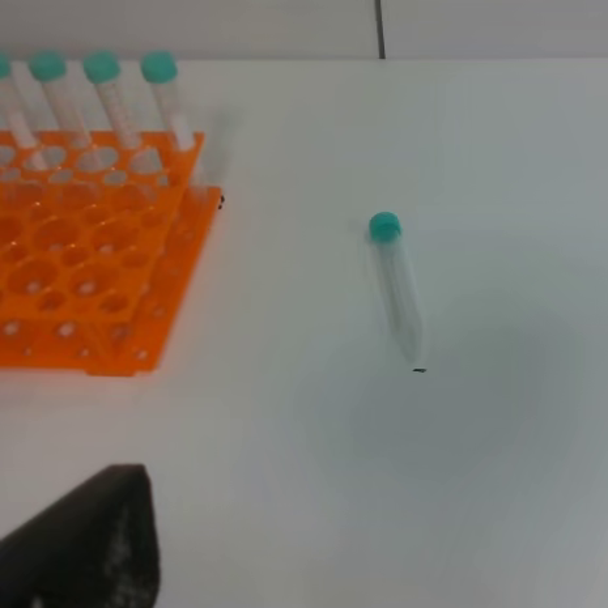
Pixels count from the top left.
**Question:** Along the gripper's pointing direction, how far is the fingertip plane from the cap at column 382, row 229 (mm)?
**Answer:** ~438 mm

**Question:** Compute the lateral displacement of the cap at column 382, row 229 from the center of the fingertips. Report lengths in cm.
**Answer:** left by 2.6 cm

